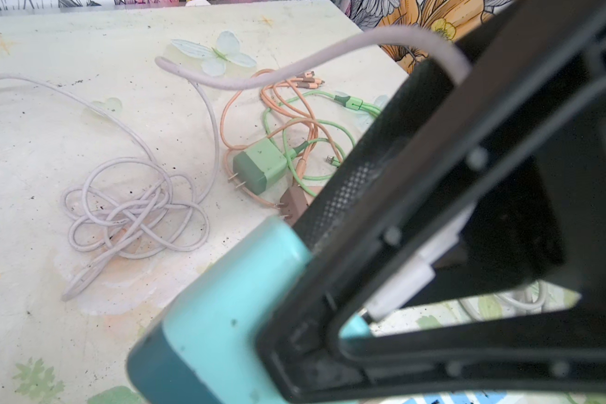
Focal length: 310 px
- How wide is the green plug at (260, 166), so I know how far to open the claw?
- 5.1 cm
